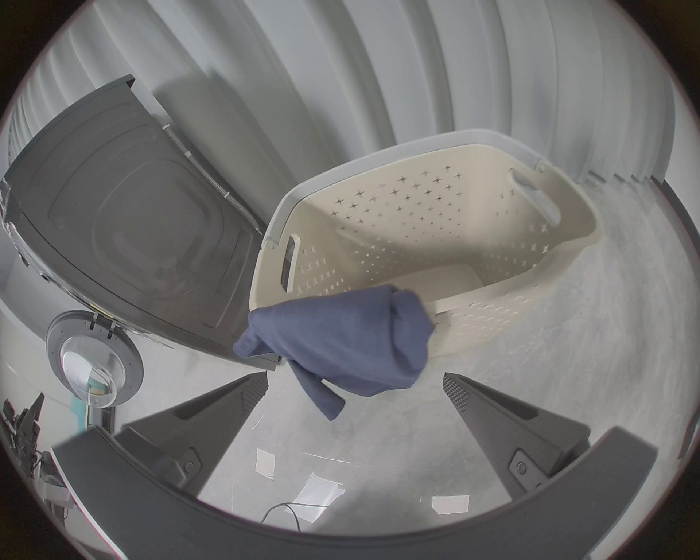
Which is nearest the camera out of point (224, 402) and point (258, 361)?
point (224, 402)
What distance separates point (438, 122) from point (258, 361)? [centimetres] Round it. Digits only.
79
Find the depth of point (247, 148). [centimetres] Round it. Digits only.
48
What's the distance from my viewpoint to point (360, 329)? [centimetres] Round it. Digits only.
15
